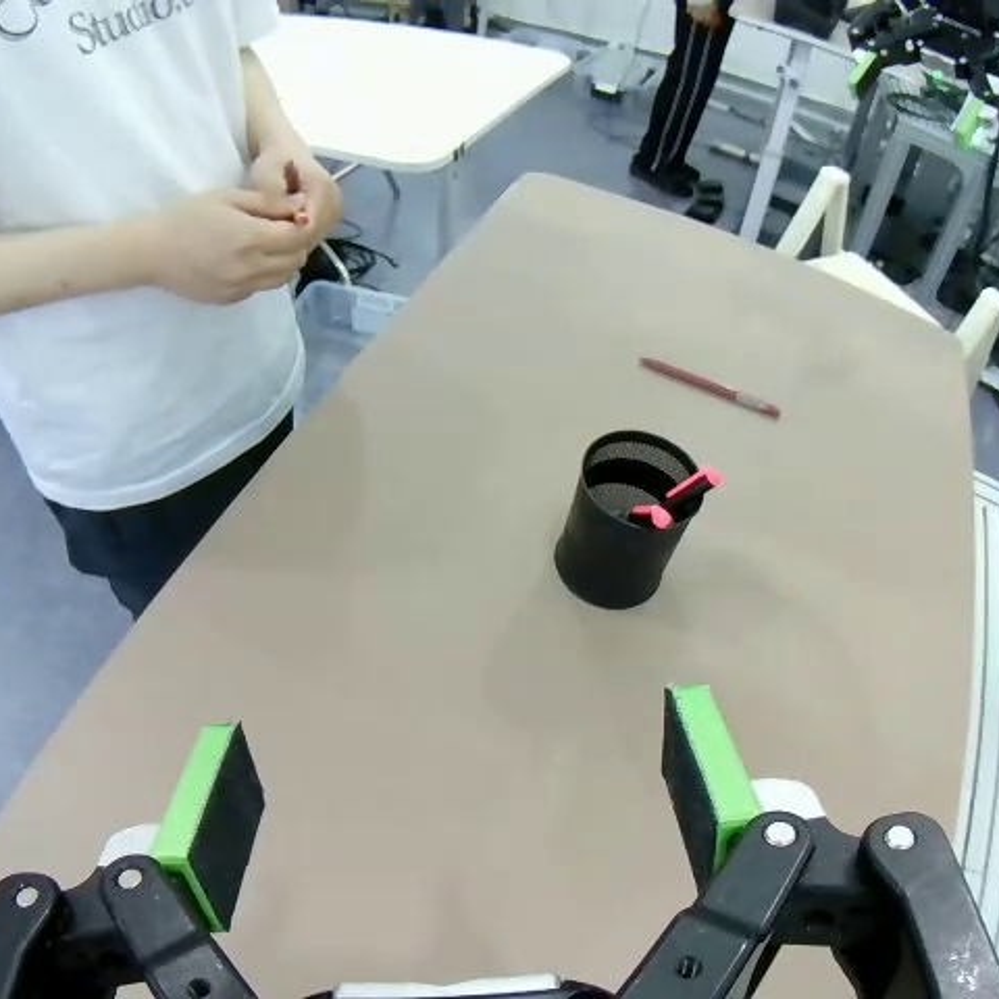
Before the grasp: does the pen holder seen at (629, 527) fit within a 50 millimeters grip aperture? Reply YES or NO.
NO

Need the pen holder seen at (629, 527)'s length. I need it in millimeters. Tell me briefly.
End to end, the pen holder seen at (629, 527) spans about 126 millimeters.

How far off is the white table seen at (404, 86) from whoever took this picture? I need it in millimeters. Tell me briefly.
Looking through the camera, the white table seen at (404, 86) is about 1089 millimeters away.

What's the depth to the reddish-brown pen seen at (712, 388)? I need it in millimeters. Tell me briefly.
Along the camera's viewing axis, the reddish-brown pen seen at (712, 388) is 675 millimeters out.

